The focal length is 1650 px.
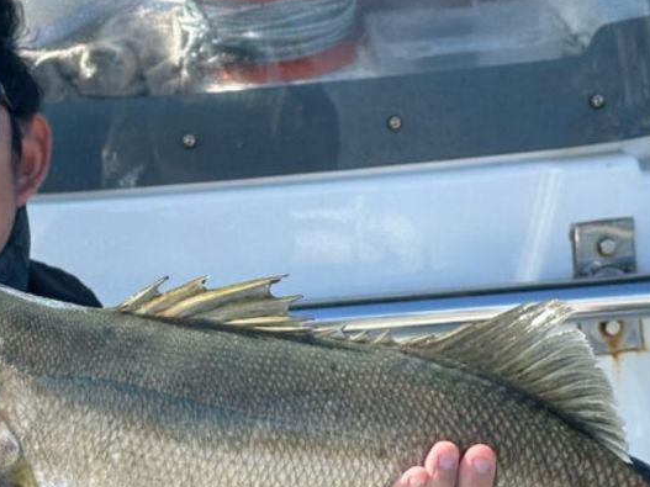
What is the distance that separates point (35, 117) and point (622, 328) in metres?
1.04

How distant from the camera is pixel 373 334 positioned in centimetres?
254

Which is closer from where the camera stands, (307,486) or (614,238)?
(307,486)

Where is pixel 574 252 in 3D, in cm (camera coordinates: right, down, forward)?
(42, 2, 279)

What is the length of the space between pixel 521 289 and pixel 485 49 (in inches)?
20.8

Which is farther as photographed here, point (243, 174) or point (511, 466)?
point (243, 174)

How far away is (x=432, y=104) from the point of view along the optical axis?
2812 mm

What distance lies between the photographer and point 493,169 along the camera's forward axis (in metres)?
2.79

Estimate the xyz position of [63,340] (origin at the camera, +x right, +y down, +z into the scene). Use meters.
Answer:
(-0.28, 0.11, 1.77)

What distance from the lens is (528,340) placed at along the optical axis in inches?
76.0

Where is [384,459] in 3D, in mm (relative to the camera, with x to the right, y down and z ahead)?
(66, 241, 1835)

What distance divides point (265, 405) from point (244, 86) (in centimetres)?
108

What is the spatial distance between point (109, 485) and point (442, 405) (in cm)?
39

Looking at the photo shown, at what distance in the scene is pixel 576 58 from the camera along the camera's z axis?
2.84 m

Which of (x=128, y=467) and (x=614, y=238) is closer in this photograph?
(x=128, y=467)

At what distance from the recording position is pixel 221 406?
5.92 ft

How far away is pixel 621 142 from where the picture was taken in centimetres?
282

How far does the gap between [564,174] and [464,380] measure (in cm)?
97

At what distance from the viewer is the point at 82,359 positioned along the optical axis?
69.8 inches

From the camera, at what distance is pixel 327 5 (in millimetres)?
2817

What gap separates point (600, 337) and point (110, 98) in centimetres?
92
